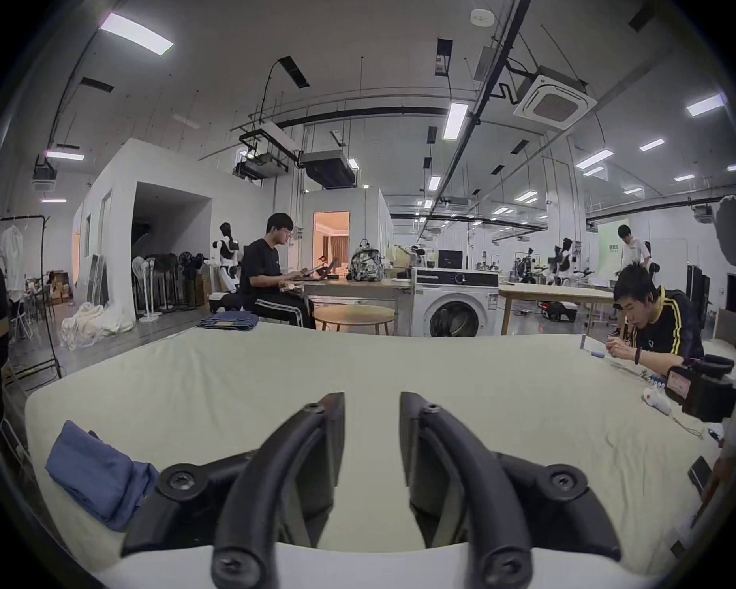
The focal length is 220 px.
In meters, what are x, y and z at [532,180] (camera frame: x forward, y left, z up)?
(5.815, -5.728, 3.993)

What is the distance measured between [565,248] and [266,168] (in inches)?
277.31

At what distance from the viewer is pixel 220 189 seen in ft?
13.495

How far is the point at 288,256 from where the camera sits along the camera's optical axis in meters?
5.941

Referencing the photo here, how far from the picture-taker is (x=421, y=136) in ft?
19.916

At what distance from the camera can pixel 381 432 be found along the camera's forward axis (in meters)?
0.380

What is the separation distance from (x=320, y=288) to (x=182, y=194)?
14.099 ft

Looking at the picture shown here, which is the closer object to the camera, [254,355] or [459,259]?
[254,355]

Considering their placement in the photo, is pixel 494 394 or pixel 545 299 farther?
pixel 545 299

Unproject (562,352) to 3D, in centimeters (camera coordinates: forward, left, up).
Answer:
(67.6, -79.4, -23.6)

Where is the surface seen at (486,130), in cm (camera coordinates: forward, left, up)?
(505.4, -360.8, 503.2)

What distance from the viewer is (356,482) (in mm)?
260

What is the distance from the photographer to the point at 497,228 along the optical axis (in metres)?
7.284

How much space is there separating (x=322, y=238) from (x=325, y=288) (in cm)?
598.7

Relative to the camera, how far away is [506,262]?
7.124 metres

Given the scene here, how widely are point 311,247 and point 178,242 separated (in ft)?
12.628

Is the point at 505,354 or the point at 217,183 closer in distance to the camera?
the point at 505,354

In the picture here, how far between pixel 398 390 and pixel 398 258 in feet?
22.390

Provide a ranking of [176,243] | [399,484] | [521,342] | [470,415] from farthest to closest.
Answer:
[176,243]
[521,342]
[470,415]
[399,484]

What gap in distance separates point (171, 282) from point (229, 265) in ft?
5.875

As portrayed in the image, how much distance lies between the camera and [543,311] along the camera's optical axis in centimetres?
355.8

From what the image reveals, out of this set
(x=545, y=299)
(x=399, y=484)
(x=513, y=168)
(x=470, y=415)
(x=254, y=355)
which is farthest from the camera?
(x=513, y=168)

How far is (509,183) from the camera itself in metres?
6.783
